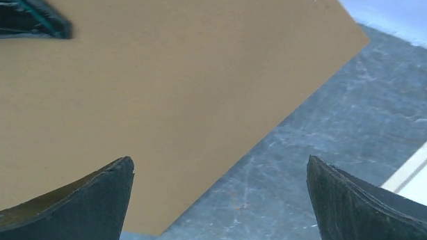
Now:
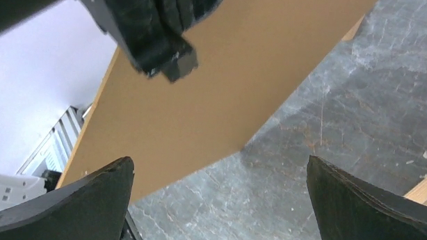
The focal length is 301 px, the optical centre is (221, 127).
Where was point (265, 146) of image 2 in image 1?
[196, 207]
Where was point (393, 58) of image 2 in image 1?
[303, 137]
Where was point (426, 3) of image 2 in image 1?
[327, 96]
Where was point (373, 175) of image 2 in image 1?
[287, 236]
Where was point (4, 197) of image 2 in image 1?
out of view
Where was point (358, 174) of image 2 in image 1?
[275, 235]
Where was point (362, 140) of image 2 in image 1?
[278, 205]
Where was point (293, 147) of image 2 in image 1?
[221, 209]
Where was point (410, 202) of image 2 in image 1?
on the gripper
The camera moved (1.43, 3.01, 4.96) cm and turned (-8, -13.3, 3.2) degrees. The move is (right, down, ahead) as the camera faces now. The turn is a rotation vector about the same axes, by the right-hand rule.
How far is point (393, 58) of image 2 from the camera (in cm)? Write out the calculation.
Same point in image 1: (303, 137)
Lens distortion: small
Without the rotation = (303, 137) rotated by (8, 13.3, -3.2) degrees = (385, 86)
Shift in y = 86 - 58 = 28 px
Pixels from centre = 86 - 127 = -41 px
Depth = (focal length * move down - pixels from centre * move ahead) / shift = (301 * 3.01 - (-41) * 4.96) / 28 = (906.01 - (-203.36)) / 28 = 1109.37 / 28 = 39.6 cm
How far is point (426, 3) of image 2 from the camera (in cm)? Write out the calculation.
Same point in image 1: (327, 96)
Lens distortion: small
Without the rotation = (327, 96) rotated by (8, 13.3, -3.2) degrees = (415, 37)
Shift in y = 37 - 3 = 34 px
Pixels from centre = 37 - 127 = -90 px
Depth = (focal length * move down - pixels from centre * move ahead) / shift = (301 * 3.01 - (-90) * 4.96) / 34 = (906.01 - (-446.4)) / 34 = 1352.41 / 34 = 39.8 cm
